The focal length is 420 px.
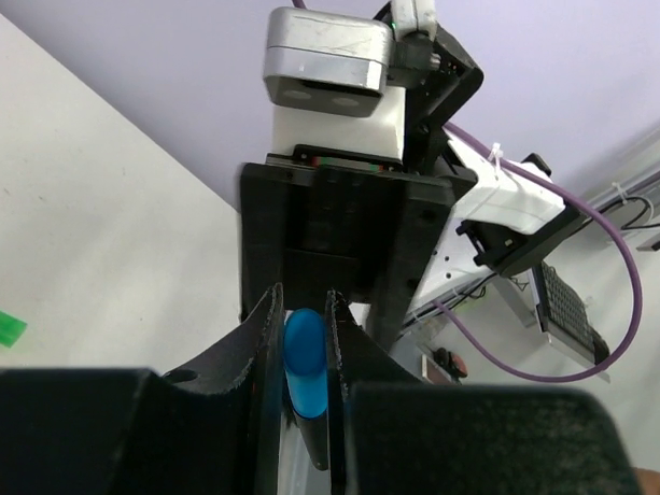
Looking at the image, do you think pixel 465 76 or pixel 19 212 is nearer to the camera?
pixel 465 76

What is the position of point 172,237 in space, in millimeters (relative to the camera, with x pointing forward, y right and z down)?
(651, -244, -16)

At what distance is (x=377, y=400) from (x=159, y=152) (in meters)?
0.799

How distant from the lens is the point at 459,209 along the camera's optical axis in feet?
1.221

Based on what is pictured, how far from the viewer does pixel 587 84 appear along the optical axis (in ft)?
2.300

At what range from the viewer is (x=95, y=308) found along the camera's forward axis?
19.16 inches

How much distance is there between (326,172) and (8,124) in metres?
0.574

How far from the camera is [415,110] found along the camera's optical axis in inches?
9.44

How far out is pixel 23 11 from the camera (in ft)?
2.264

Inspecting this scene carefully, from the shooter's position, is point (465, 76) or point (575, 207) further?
point (575, 207)

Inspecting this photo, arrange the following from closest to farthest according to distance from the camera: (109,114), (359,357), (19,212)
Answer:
(359,357) < (19,212) < (109,114)

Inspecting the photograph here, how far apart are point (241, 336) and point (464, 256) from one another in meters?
0.464

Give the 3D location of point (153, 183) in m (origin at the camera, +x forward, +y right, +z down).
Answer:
(0.689, -0.291, -0.105)

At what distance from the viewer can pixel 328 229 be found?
0.621 ft

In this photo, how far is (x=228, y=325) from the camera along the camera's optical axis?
0.630 metres

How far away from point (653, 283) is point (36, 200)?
125.5 cm

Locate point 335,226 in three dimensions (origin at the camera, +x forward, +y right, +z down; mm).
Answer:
(189, 2, -9)

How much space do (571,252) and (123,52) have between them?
100.2 cm

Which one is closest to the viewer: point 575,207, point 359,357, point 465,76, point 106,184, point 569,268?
point 359,357

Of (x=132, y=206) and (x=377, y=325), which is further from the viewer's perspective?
(x=132, y=206)

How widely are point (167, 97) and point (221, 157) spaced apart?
0.459ft

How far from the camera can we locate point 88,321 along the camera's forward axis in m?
0.471

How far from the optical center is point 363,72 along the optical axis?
0.146m
